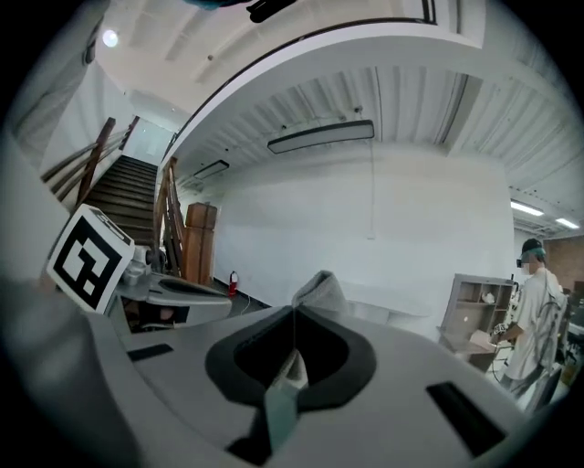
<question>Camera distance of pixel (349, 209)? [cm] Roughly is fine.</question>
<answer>approx. 161 cm</answer>
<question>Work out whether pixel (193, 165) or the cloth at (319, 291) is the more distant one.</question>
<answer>pixel (193, 165)</answer>
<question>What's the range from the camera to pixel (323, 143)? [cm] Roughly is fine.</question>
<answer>approx. 134 cm</answer>
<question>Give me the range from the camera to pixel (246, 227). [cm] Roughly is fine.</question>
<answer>approx. 246 cm</answer>
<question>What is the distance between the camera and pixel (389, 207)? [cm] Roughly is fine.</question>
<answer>approx. 138 cm</answer>
